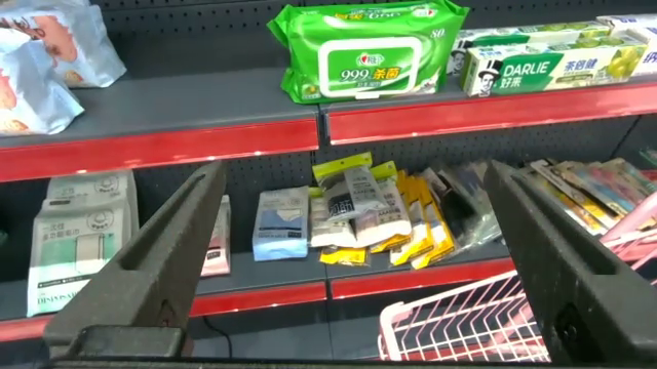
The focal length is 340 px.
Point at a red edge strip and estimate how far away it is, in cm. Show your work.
Location: (569, 106)
Endpoints: (492, 97), (495, 129)
Size in the image = sqrt((495 - 492)**2 + (129 - 97)**2) = 32 px
Actual size ~ 4.1 cm
Distance from the camera = focal length * actual size / size in the image = 340 * 4.1 / 32 = 43.6 cm
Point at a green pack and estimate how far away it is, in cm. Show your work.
Location: (371, 49)
Endpoints: (291, 54), (450, 49)
Size in the image = sqrt((450 - 291)**2 + (54 - 49)**2) = 159 px
Actual size ~ 17.7 cm
Distance from the camera = focal length * actual size / size in the image = 340 * 17.7 / 159 = 37.8 cm
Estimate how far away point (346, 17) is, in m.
0.353
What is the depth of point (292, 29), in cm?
34.9
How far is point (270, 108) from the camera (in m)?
0.414
